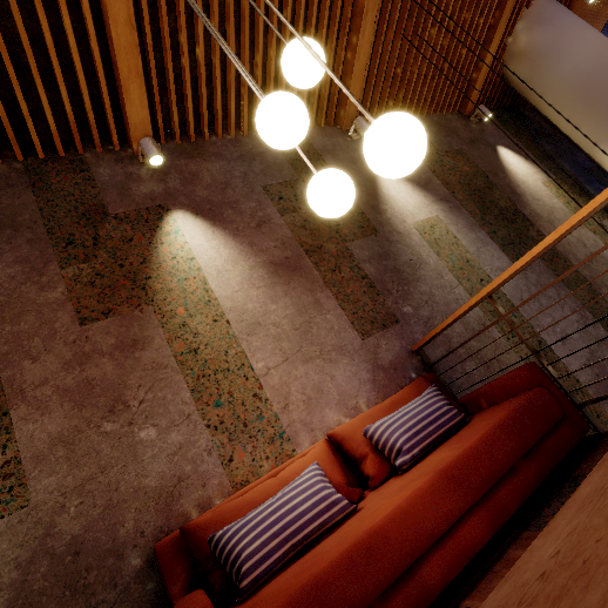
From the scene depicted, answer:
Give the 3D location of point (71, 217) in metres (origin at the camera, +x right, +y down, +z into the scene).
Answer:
(-1.97, -0.74, 3.21)

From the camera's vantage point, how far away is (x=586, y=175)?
6.37 metres

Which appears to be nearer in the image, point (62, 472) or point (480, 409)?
point (62, 472)

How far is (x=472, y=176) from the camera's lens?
17.4 feet

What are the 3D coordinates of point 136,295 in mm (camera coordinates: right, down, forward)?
(-1327, -77, 3023)

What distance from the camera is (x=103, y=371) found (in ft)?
8.78

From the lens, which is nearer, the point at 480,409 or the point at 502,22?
the point at 480,409

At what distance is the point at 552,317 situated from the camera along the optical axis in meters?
4.24

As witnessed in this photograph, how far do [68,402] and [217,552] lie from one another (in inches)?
55.6

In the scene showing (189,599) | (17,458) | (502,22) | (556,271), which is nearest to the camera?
(189,599)

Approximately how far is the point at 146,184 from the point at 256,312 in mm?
1691

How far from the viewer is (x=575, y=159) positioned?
259 inches

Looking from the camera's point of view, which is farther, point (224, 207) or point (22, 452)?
point (224, 207)

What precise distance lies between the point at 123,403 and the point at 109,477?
453 millimetres

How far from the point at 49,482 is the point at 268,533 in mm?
1395

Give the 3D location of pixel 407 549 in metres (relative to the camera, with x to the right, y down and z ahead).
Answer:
(0.43, 1.01, 1.58)

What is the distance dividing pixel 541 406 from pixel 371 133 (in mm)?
1894

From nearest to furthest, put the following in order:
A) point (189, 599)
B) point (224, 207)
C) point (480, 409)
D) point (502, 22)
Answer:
point (189, 599), point (480, 409), point (224, 207), point (502, 22)

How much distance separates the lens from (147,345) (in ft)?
9.34

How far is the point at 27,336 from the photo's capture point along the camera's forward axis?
266 cm

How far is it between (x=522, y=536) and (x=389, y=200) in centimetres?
360

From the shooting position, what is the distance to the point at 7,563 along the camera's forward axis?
208 cm

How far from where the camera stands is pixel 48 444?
239cm
